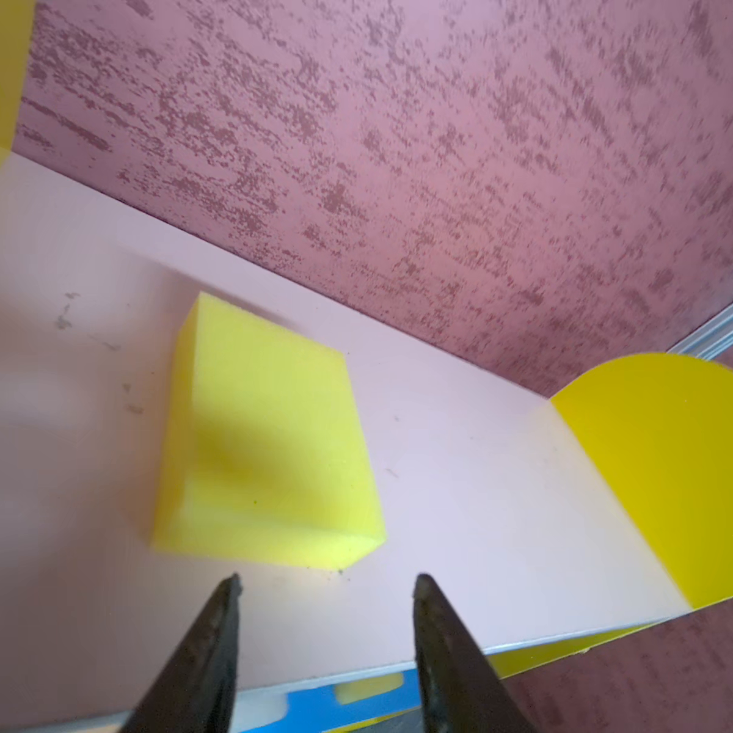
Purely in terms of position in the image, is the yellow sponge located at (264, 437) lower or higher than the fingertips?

higher

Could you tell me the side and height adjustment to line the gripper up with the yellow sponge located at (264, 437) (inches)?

0.7 left / 0.3 up

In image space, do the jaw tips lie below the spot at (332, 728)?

no

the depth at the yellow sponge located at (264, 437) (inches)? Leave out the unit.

5.2

